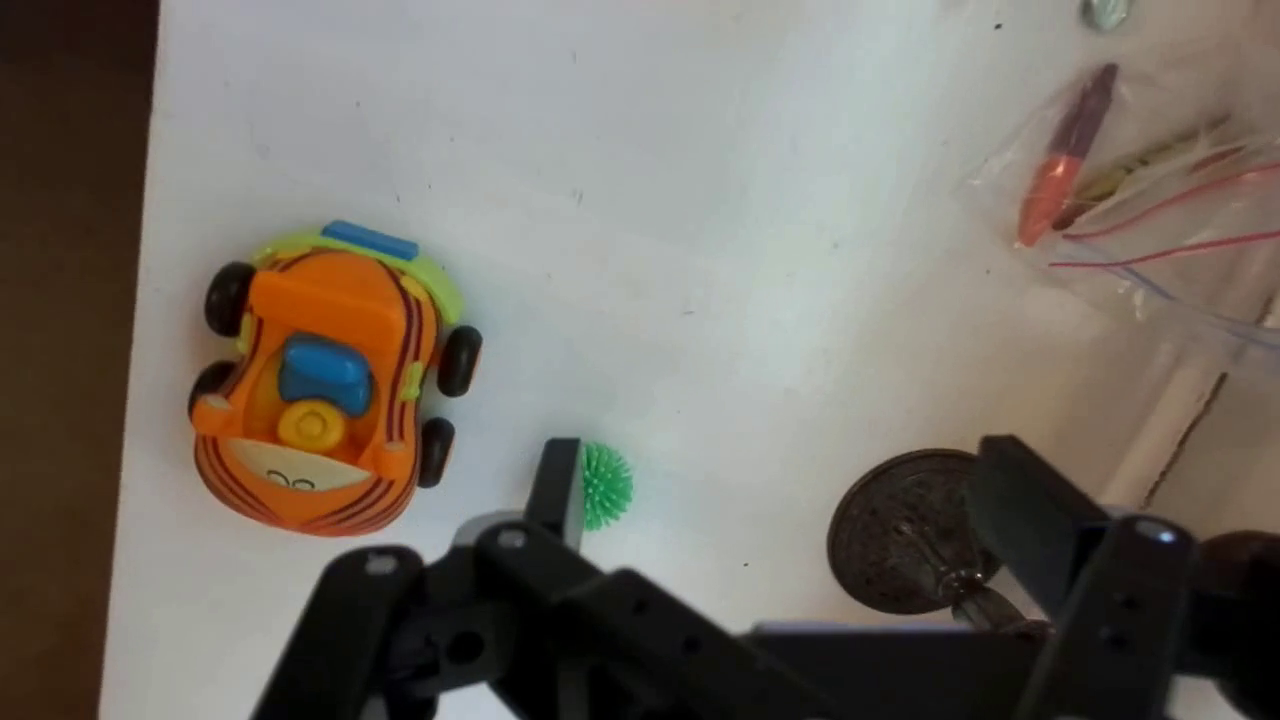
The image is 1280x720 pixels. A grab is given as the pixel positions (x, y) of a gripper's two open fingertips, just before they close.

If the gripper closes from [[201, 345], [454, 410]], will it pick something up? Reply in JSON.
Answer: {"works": true}

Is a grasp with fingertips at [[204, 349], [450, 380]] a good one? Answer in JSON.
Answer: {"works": true}

